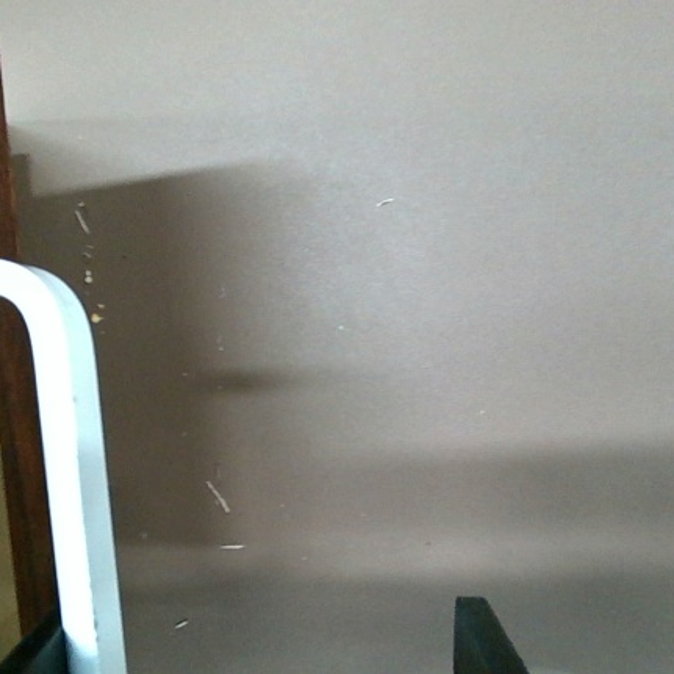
1. How far left/right, up/down and in/out from the fingertips is the white handle located at <49, 305>, in centimeters? A rough figure will do.
Measured from the fingertips in the gripper frame, the white handle located at <49, 305> lies 4 centimetres to the left, 8 centimetres up and 3 centimetres back.
